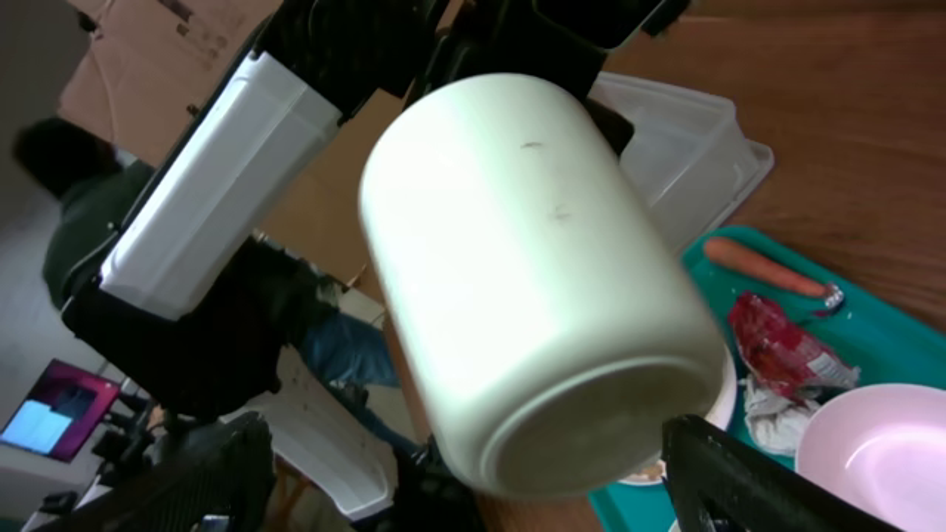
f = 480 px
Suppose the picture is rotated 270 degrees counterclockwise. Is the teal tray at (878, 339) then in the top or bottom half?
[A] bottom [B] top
A
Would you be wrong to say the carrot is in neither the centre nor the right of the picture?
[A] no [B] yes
B
